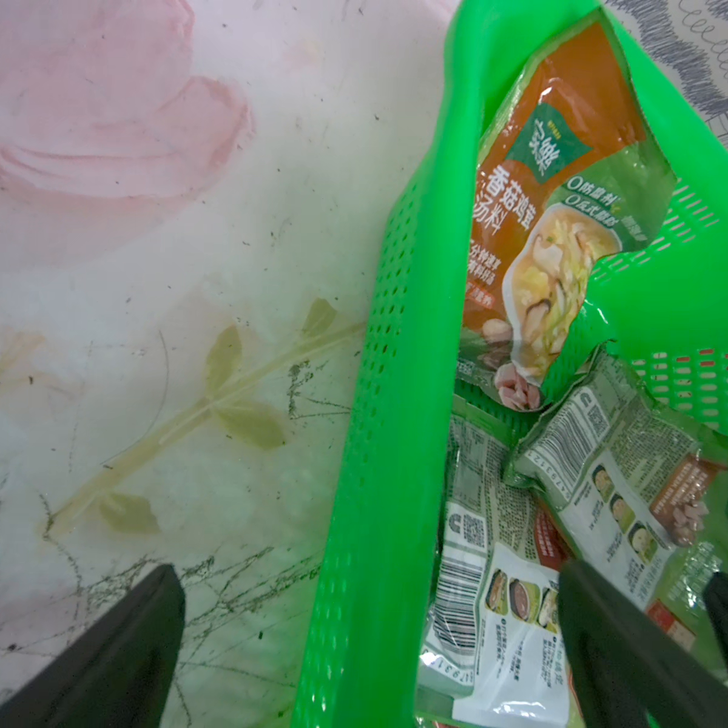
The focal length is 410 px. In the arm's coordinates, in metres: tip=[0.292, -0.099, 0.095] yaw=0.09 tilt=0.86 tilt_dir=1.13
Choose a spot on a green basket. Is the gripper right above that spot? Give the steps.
Green basket: at (700, 301)
Going straight down, the gripper lands at: (271, 536)
Offset right in the picture: about 0.247 m
Offset up in the picture: about 0.117 m
Picture right, in the arm's axes = (cos(yaw), sin(yaw)) = (cos(0.09), sin(0.09)) = (0.996, 0.090)
Picture up, in the arm's axes = (-sin(yaw), cos(yaw)) = (-0.090, 0.996)
Move = offset right * picture right + offset up * picture up = 0.247 * (0.996, 0.090) + 0.117 * (-0.090, 0.996) = (0.235, 0.139) m
Goal = tip + move = (0.292, -0.099) + (0.235, 0.139) = (0.527, 0.040) m
Distance to move = sqrt(0.235^2 + 0.139^2) = 0.273 m
Lined up (within 0.02 m)? 0.273 >= 0.02, so no
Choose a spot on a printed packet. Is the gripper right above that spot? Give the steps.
Printed packet: at (494, 668)
Going straight down, the gripper lands at: (271, 536)
Offset right in the picture: about 0.089 m
Offset up in the picture: about -0.051 m
Picture right, in the arm's axes = (cos(yaw), sin(yaw)) = (cos(0.09), sin(0.09)) = (0.996, 0.090)
Picture up, in the arm's axes = (-sin(yaw), cos(yaw)) = (-0.090, 0.996)
Move = offset right * picture right + offset up * picture up = 0.089 * (0.996, 0.090) + (-0.051) * (-0.090, 0.996) = (0.093, -0.043) m
Goal = tip + move = (0.292, -0.099) + (0.093, -0.043) = (0.385, -0.142) m
Distance to move = sqrt(0.093^2 + (-0.043)^2) = 0.102 m
Lined up (within 0.02 m)? 0.102 >= 0.02, so no
